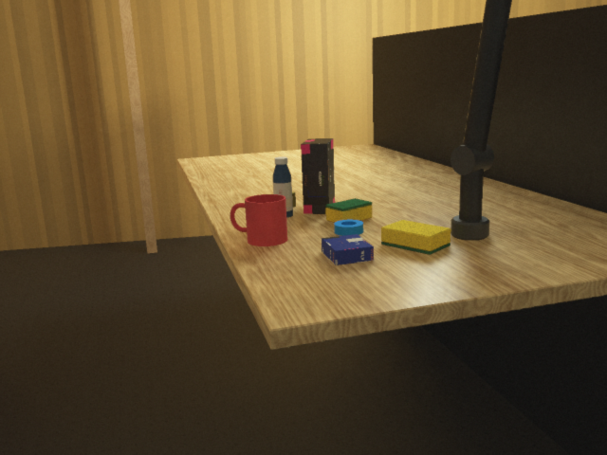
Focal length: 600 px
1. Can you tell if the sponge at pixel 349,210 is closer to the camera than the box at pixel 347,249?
no
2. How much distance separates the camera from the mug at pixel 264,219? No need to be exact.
1.1 m
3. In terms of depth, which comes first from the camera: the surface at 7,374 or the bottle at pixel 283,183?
the bottle at pixel 283,183
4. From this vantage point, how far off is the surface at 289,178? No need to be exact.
1.4 m
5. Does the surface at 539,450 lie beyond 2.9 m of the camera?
no
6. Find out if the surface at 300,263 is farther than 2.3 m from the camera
no
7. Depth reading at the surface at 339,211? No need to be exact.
1.3 m
